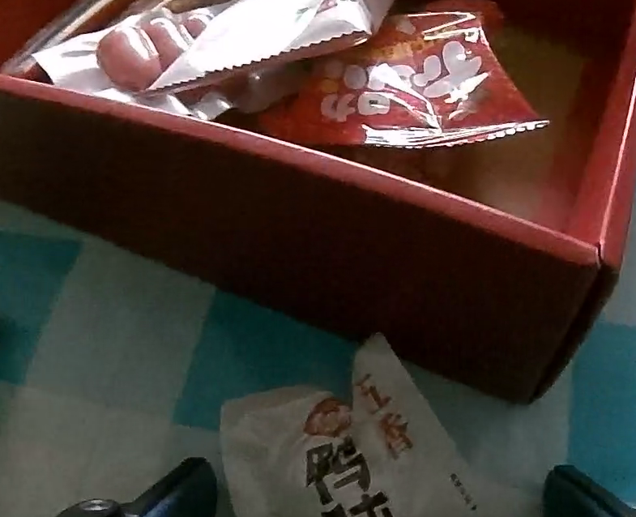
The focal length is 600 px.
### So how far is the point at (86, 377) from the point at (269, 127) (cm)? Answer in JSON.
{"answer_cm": 9.6}

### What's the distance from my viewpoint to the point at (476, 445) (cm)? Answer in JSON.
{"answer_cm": 15.4}

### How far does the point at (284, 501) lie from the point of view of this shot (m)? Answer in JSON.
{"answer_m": 0.142}

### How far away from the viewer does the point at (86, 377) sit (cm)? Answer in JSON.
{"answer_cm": 17.7}

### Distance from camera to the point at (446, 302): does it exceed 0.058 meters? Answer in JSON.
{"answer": true}

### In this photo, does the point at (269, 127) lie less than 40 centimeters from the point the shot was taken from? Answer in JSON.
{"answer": true}

